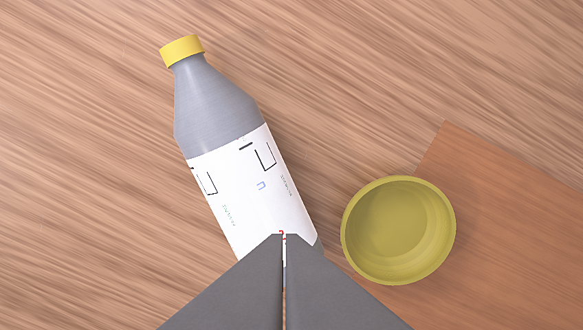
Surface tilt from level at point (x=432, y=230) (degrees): 35
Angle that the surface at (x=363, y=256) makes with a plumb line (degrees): 50
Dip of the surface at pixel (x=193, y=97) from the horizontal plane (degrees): 29
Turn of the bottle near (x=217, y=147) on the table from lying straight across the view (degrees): 66
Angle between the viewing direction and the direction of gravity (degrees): 13
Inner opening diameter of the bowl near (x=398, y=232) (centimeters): 9.2
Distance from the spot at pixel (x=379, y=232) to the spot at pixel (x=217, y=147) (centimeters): 17.1
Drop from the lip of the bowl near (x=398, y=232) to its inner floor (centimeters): 2.0
